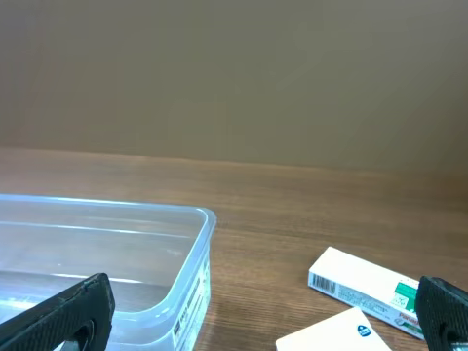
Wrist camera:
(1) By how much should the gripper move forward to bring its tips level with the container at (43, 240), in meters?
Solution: 0.197m
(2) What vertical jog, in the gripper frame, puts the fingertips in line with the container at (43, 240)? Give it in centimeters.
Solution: down 12.9cm
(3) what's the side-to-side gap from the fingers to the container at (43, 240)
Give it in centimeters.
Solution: left 24.3cm
